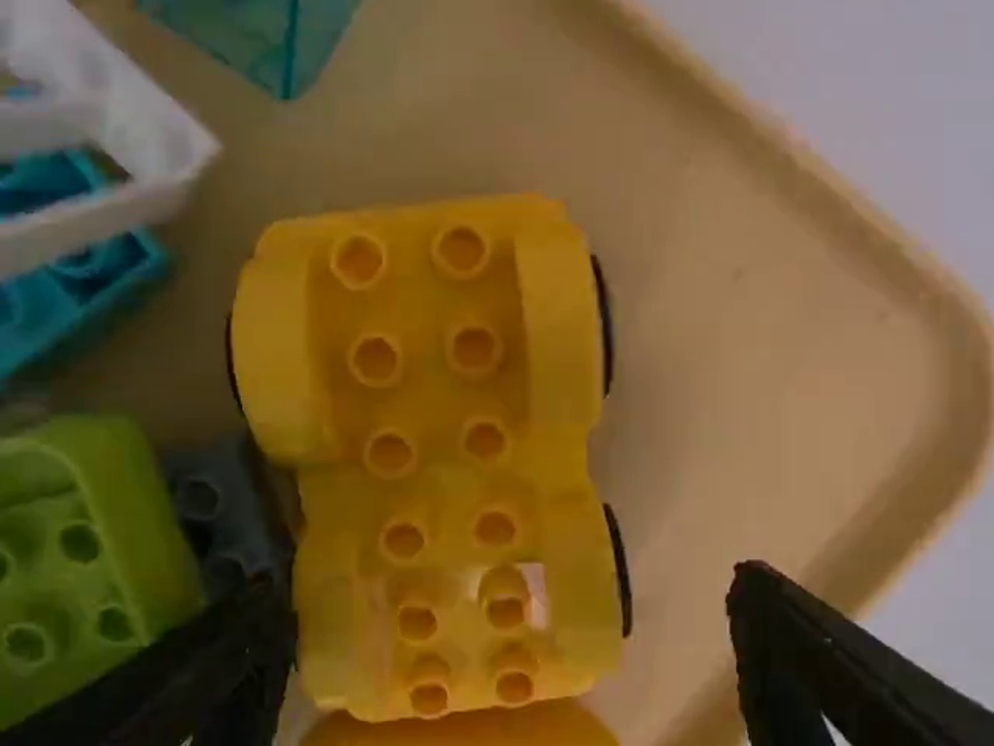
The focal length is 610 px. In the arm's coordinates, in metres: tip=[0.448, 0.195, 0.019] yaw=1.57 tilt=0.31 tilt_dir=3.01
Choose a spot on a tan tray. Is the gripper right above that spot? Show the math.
Tan tray: pixel (799, 420)
Where the gripper would land: (512, 587)
Gap right in the image ≈ 0.065 m
Gap up in the image ≈ 0.019 m
Image right, in the arm's axes = (cos(yaw), sin(yaw)) = (cos(1.57), sin(1.57)) = (0.001, 1.000)
Image up, in the arm's axes = (-sin(yaw), cos(yaw)) = (-1.000, 0.001)
Move = gap right · image right + gap up · image up = 0.065 · (0.001, 1.000) + 0.019 · (-1.000, 0.001) = (-0.019, 0.065) m
Target = tip + move = (0.448, 0.195) + (-0.019, 0.065) = (0.429, 0.260) m
Distance to move = √((-0.019)² + 0.065²) = 0.068 m
Lined up (within 0.02 m)? 0.068 ≥ 0.02, so no
